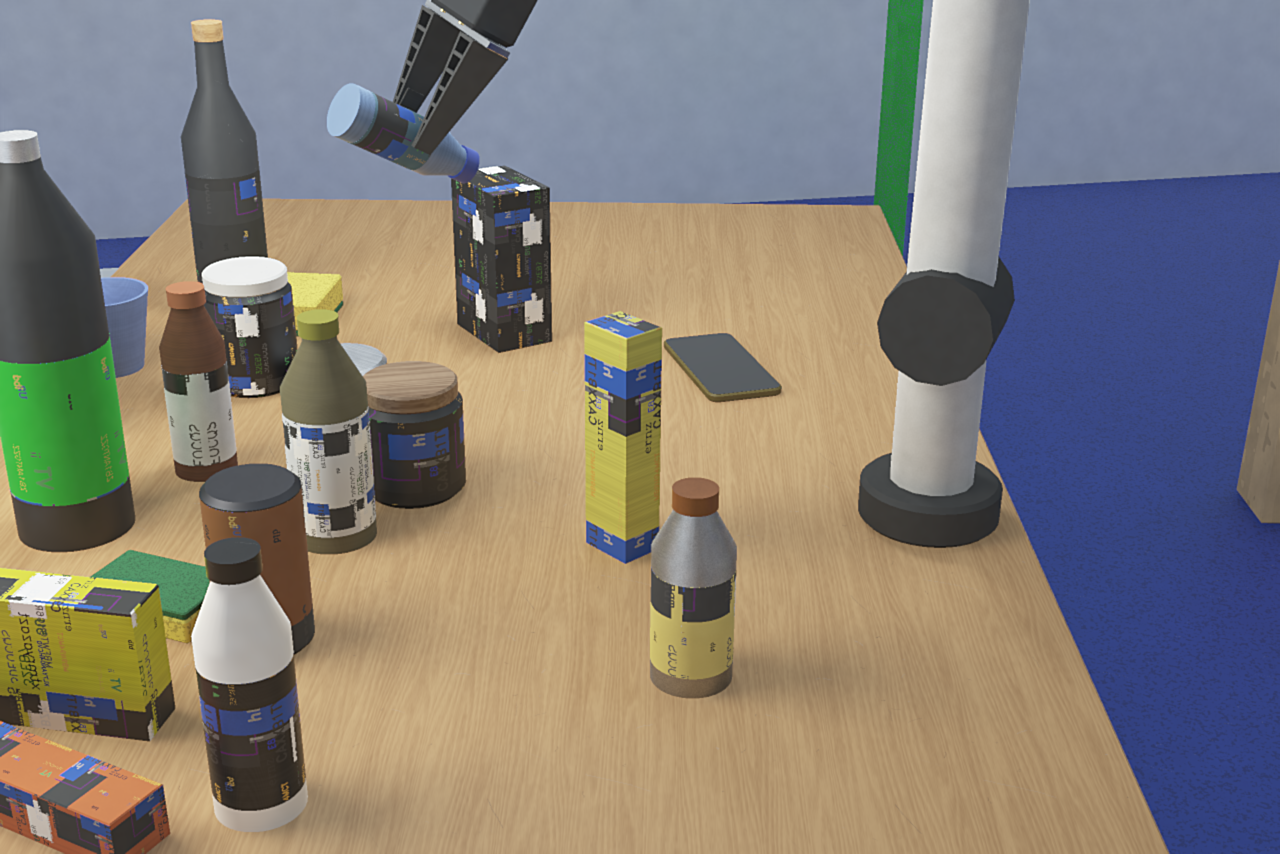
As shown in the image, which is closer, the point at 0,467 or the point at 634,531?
the point at 634,531

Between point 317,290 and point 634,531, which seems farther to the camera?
point 317,290

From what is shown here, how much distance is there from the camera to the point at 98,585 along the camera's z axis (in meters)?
0.955

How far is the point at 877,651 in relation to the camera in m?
1.065

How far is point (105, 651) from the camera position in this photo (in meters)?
0.941

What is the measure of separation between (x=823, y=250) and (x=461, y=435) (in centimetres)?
74.9

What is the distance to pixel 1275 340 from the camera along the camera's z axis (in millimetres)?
2995

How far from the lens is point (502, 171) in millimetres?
1571

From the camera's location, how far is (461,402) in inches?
49.21

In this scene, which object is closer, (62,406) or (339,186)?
(62,406)

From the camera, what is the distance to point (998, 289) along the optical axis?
1154mm

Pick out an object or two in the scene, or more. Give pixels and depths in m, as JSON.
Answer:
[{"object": "bottle", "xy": [329, 438], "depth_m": 1.142}]

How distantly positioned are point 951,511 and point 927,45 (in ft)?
13.359

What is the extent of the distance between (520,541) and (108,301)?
1.900ft

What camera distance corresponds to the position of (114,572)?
1.105 metres

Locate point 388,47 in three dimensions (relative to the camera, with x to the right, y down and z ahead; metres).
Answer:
(-0.749, -1.130, 4.615)

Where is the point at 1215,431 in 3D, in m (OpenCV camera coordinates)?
(1.283, 0.010, 3.455)

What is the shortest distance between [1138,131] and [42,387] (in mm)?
4767
